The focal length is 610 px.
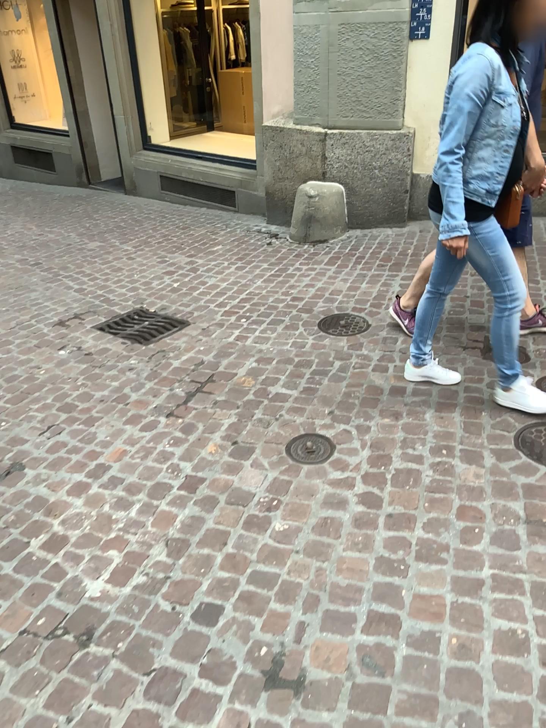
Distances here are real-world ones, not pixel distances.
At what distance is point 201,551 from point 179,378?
121 cm

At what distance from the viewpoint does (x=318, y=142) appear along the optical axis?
473 centimetres

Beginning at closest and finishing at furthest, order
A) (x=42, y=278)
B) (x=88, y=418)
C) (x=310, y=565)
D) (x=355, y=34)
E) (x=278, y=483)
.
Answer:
(x=310, y=565) → (x=278, y=483) → (x=88, y=418) → (x=355, y=34) → (x=42, y=278)

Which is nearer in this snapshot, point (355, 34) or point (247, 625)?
point (247, 625)

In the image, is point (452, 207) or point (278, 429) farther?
point (278, 429)

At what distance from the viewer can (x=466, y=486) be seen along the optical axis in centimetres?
217

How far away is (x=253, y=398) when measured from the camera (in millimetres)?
2846

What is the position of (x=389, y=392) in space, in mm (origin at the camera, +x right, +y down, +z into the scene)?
(538, 166, 2766)

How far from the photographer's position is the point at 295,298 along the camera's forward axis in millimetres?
3830

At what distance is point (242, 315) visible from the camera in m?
3.69

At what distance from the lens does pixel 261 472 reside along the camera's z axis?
236 cm

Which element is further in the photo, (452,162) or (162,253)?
(162,253)

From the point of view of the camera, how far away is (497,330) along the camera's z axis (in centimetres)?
239

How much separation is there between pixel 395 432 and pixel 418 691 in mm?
1119

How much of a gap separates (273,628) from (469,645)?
53 cm

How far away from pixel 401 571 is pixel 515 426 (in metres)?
0.92

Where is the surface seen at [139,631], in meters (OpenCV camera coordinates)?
(-0.38, 0.79, 1.74)

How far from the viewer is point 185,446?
2551mm

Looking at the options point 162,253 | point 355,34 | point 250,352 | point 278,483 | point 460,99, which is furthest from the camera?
point 162,253

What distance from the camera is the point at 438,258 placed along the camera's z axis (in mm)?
2473

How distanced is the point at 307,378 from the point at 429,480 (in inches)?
35.7

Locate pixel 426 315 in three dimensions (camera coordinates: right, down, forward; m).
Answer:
(0.70, -0.18, 2.74)

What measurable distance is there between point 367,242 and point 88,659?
3.62m
